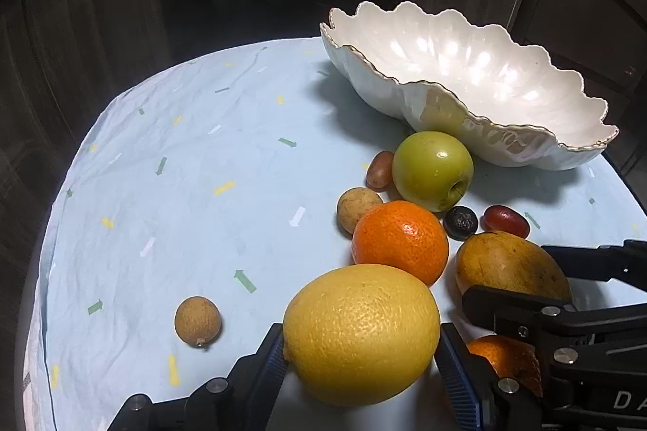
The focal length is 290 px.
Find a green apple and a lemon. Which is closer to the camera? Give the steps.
Green apple: at (432, 167), depth ≈ 14.8 cm
Lemon: at (361, 329), depth ≈ 8.7 cm
Comparison: 8.7 < 14.8
Closer: lemon
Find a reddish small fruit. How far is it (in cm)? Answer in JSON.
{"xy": [499, 217], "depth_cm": 16.8}
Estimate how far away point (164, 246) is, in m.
0.145
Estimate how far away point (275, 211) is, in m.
0.167
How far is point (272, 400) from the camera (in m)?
0.084
